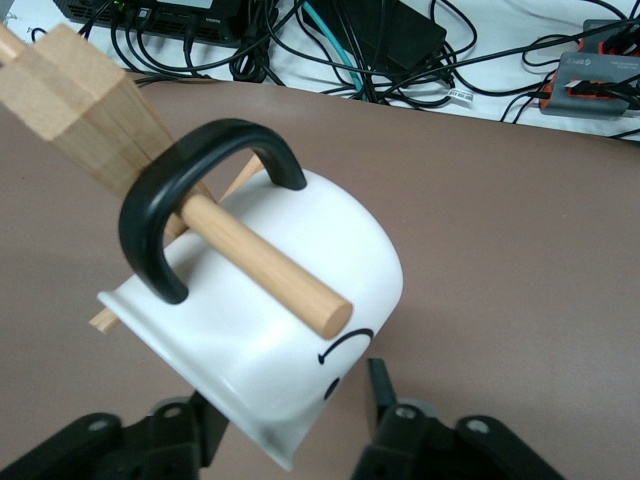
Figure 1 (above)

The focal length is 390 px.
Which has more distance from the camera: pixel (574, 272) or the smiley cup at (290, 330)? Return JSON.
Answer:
{"value": "pixel (574, 272)"}
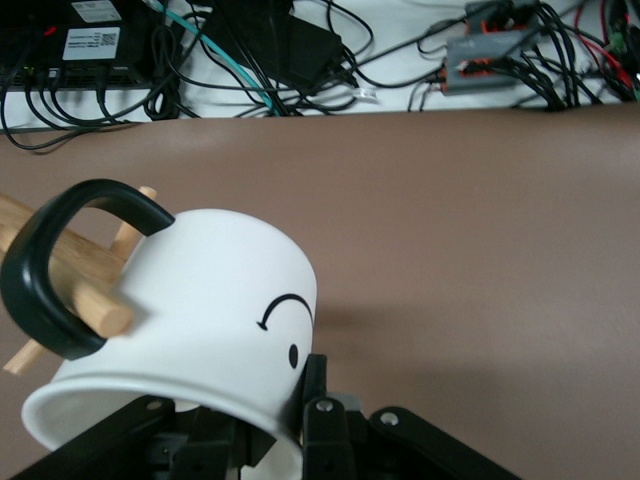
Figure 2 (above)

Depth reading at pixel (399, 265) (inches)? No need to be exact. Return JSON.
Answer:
{"value_in": 18}
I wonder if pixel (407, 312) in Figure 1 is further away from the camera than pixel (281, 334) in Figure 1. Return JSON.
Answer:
{"value": true}
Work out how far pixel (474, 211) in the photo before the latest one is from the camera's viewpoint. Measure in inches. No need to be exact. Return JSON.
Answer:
{"value_in": 18}
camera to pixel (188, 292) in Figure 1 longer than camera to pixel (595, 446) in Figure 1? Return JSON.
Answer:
{"value": false}
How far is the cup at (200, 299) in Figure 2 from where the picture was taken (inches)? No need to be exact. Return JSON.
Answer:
{"value_in": 5}
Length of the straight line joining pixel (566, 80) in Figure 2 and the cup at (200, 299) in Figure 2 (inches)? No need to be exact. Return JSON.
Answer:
{"value_in": 22}
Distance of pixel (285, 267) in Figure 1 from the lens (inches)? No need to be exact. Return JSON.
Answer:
{"value_in": 3}
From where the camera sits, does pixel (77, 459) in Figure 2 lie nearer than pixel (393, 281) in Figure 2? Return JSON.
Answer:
{"value": true}
